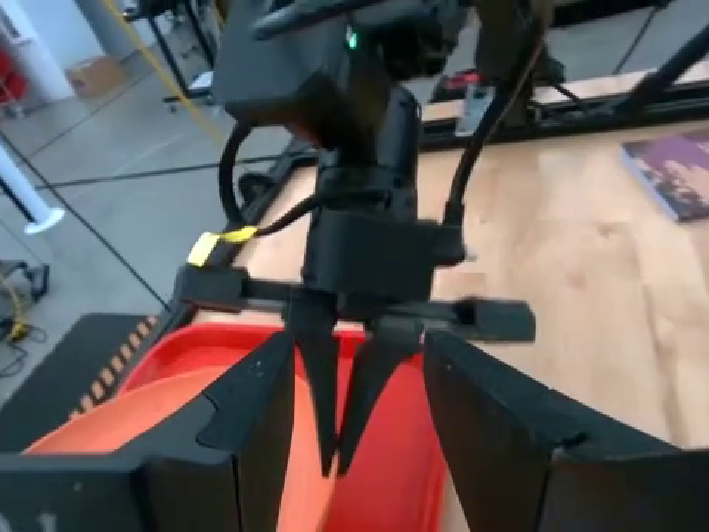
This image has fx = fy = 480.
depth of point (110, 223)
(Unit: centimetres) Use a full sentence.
Point (110, 223) sits 336.9 centimetres from the camera.

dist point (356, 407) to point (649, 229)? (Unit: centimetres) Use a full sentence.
The estimated distance from point (649, 229) to point (356, 407) is 42.2 centimetres.

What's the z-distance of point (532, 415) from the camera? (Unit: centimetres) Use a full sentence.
The z-distance from the camera to point (532, 415) is 6.6 centimetres.

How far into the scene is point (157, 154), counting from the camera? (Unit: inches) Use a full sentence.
Looking through the camera, point (157, 154) is about 164.6 inches away.

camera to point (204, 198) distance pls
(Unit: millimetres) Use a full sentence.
Point (204, 198) sits 3216 millimetres from the camera.

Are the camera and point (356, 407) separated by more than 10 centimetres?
yes

